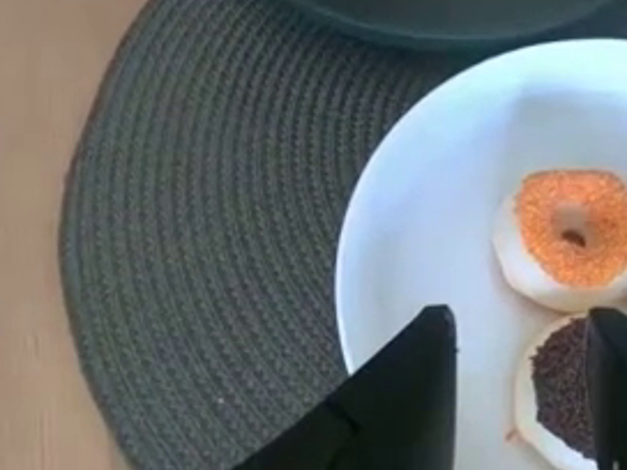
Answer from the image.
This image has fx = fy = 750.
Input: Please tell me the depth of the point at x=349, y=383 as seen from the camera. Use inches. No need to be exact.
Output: Roughly 3 in.
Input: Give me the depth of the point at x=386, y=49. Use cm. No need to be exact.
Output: It's 30 cm away.
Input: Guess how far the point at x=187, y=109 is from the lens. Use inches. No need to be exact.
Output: The depth is 12 in.
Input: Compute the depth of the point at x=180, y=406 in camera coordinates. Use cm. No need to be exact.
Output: Looks like 24 cm.
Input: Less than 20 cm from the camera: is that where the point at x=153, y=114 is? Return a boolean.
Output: False
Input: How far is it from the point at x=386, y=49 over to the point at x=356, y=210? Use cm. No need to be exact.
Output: Best guess: 9 cm.
